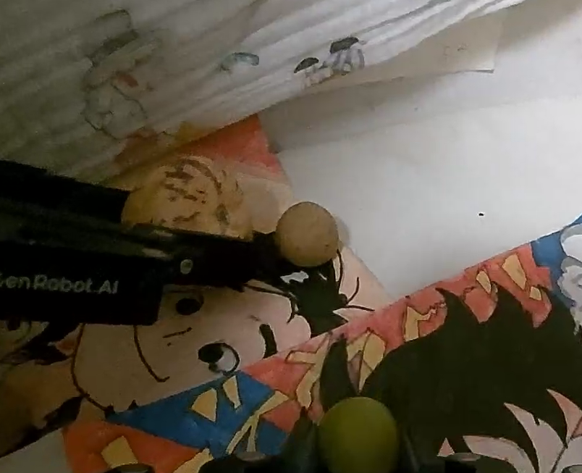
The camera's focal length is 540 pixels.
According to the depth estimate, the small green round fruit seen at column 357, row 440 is 12.6 cm from the camera.
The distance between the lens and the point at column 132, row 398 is 18.8 cm.
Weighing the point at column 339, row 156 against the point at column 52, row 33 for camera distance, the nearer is the point at column 52, row 33.
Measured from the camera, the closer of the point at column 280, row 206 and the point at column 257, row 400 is the point at column 257, row 400.
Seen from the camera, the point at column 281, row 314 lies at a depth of 21.3 cm.
